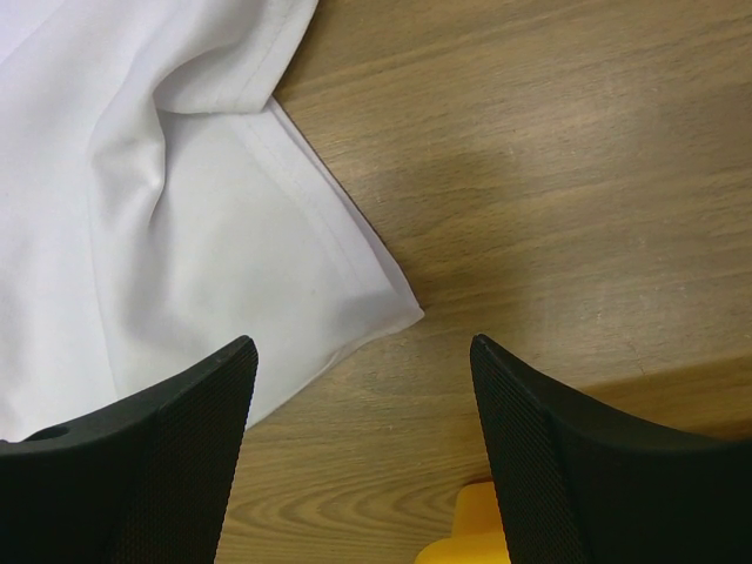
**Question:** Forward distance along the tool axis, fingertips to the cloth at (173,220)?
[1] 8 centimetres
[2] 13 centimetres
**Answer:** 1

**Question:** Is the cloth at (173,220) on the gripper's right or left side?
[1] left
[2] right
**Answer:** 1

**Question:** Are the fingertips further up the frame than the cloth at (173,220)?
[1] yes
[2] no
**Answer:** 2

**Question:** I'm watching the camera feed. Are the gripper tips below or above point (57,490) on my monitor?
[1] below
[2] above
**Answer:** 2

